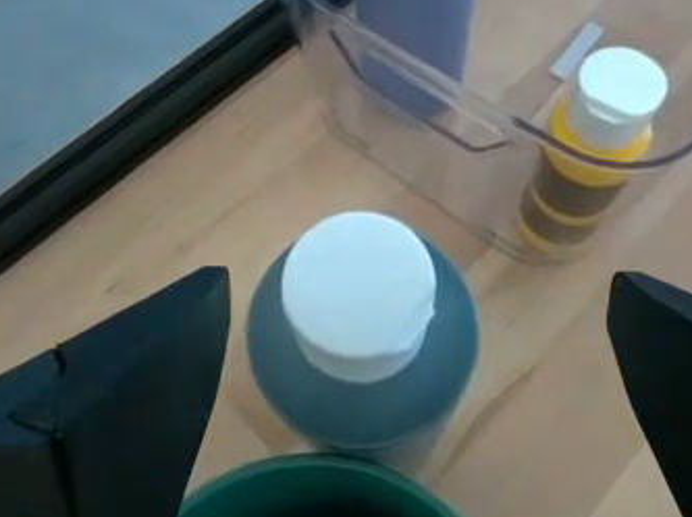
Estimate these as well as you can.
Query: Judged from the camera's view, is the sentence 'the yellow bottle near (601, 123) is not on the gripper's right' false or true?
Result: False.
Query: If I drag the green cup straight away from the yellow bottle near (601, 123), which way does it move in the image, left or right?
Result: Left.
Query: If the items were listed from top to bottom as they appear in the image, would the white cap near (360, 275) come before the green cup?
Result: Yes.
